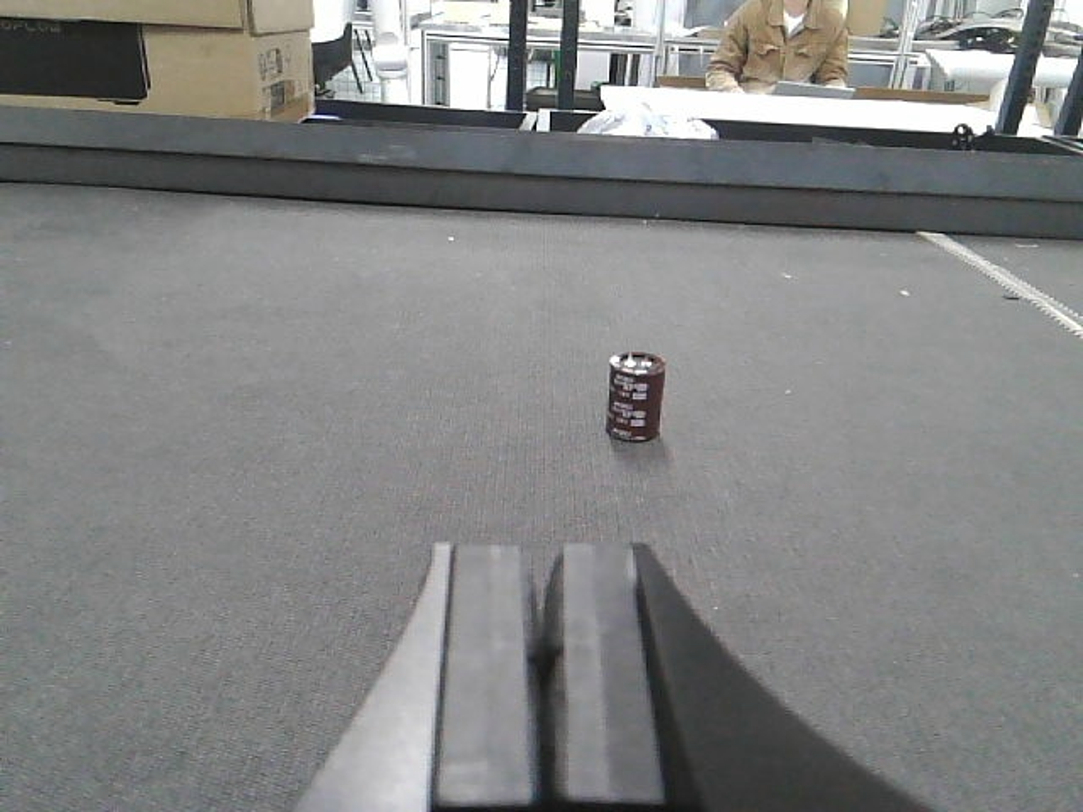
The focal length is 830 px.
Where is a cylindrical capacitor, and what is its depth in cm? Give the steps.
Location: (633, 396)
Edges: (634, 442), (637, 353)
Span in the image = sqrt((637 - 634)**2 + (442 - 353)**2) = 89 px
Actual span ~ 4.9 cm
Depth = focal length * actual span / span in the image = 830 * 4.9 / 89 = 45.7 cm
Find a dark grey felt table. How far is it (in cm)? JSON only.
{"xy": [256, 373], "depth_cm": 50.4}
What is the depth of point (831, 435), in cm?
46.8
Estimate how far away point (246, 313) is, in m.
0.58
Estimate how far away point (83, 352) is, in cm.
51.3
